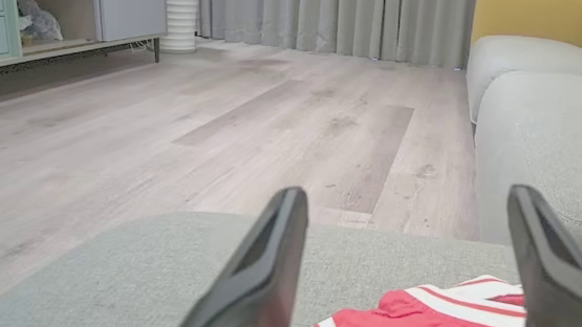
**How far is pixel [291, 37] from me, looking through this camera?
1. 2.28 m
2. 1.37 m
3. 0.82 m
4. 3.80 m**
4

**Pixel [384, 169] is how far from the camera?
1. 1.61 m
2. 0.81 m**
1

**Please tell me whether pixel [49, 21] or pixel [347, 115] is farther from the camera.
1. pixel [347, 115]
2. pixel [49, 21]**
2

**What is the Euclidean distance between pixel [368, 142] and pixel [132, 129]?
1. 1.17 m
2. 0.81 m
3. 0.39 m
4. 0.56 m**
2

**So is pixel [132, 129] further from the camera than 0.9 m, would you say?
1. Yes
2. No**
1

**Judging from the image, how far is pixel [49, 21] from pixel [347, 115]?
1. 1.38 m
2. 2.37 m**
1

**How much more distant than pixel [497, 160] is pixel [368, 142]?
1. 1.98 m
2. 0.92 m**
2

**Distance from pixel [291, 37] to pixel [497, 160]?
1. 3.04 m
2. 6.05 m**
1

